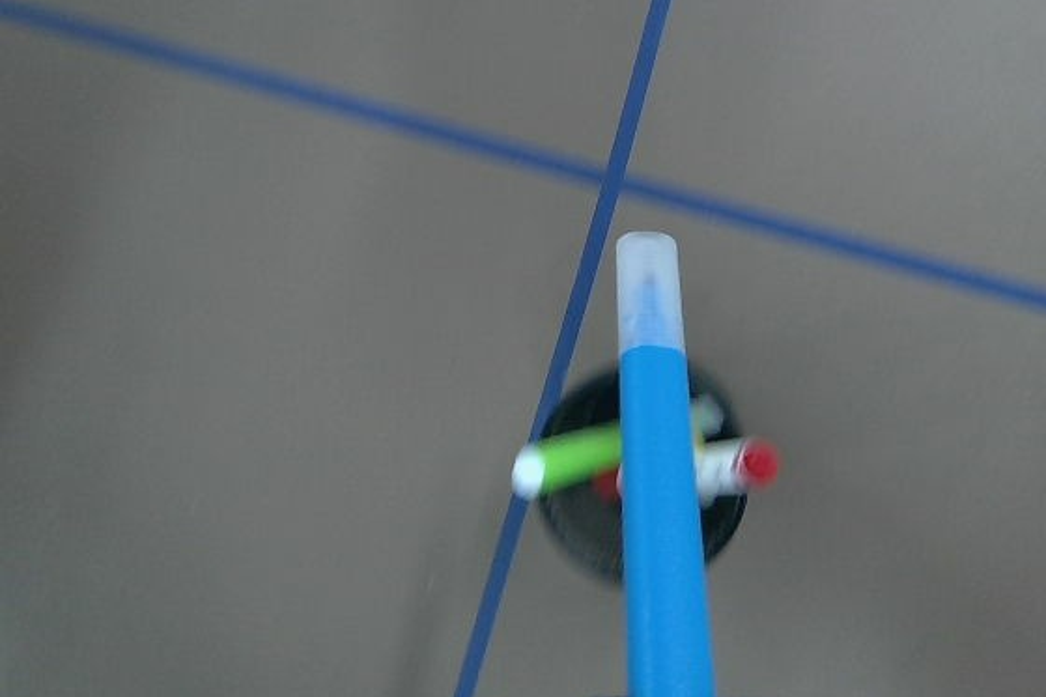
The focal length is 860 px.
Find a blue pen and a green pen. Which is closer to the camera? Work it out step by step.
Blue pen: at (669, 656), depth ≈ 15.2 cm
Green pen: at (553, 462), depth ≈ 33.7 cm
Comparison: 15.2 < 33.7
Closer to the camera: blue pen
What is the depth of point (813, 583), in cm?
43.9
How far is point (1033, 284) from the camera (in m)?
0.429
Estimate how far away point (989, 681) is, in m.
0.425
